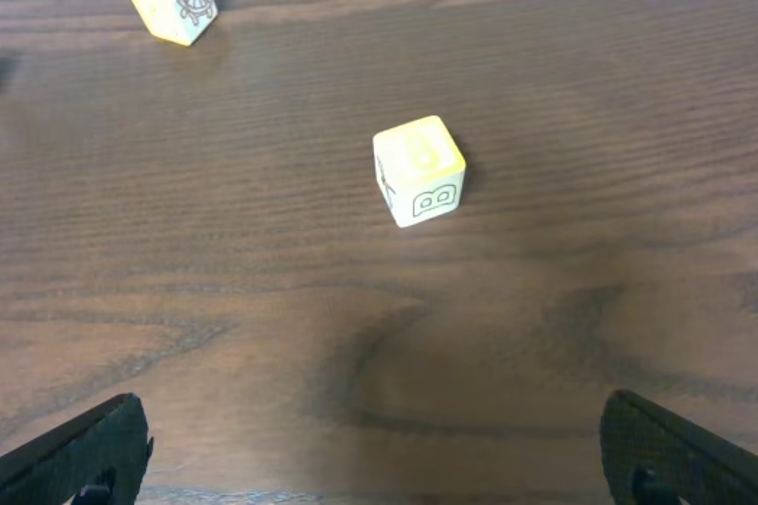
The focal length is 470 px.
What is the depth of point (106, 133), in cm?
24.5
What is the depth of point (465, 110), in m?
0.234
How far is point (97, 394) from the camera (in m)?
0.185
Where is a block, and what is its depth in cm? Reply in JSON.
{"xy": [420, 165], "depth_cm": 18.5}
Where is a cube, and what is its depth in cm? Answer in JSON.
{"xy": [176, 22], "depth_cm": 25.8}
